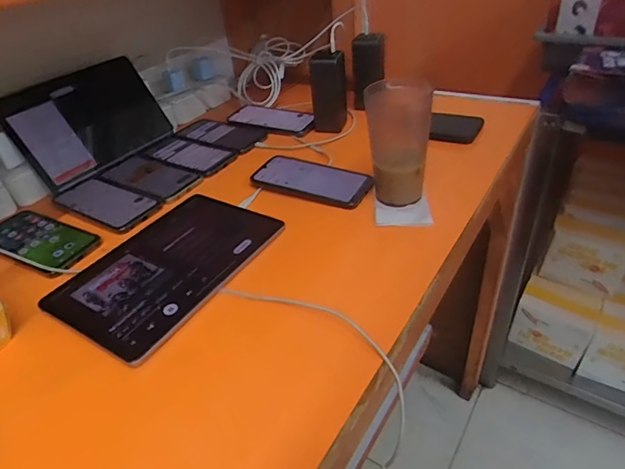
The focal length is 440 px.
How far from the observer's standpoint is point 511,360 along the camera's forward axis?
112.1cm

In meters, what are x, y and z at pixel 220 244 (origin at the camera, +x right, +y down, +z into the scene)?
(-0.113, 0.012, 0.535)

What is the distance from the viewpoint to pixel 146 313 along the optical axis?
0.456 metres

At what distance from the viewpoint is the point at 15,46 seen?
69.0cm

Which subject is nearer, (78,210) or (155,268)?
(155,268)

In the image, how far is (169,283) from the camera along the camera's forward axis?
487mm

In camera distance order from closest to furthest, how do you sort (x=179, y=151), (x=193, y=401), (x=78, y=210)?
(x=193, y=401), (x=78, y=210), (x=179, y=151)

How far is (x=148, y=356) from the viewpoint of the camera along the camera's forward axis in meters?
0.418

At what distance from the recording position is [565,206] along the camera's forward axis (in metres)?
1.152

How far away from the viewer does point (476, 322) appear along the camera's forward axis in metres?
1.057

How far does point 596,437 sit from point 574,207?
58.5cm

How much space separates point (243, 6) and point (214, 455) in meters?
0.908

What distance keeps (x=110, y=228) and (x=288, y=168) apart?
26.0 cm

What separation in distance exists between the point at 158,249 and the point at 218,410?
0.217 metres

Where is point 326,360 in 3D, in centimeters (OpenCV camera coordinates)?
(1.4, 12.1, 42.3)

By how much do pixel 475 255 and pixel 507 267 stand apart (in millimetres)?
97

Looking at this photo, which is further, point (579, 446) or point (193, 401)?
point (579, 446)

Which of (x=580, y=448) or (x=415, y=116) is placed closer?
(x=415, y=116)

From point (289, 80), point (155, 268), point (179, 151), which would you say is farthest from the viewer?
point (289, 80)

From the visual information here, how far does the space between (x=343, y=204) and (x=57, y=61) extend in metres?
0.570

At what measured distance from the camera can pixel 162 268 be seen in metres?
0.509

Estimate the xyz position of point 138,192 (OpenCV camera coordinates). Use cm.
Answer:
(-26.3, -6.4, 66.1)

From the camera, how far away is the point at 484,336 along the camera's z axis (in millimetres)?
1076
